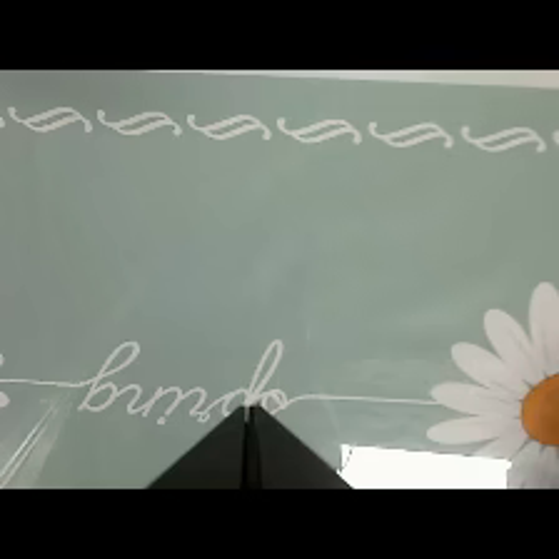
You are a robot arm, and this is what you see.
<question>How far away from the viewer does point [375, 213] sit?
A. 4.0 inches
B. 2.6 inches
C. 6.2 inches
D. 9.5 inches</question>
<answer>D</answer>
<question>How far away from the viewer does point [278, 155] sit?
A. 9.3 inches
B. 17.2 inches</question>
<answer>A</answer>
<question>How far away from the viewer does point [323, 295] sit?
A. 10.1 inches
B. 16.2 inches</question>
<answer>A</answer>
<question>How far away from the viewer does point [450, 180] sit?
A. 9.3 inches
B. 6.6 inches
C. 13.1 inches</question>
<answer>A</answer>
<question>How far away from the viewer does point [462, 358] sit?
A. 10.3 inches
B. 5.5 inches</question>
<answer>A</answer>
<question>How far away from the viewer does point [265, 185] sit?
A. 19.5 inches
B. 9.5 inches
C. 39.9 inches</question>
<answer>B</answer>
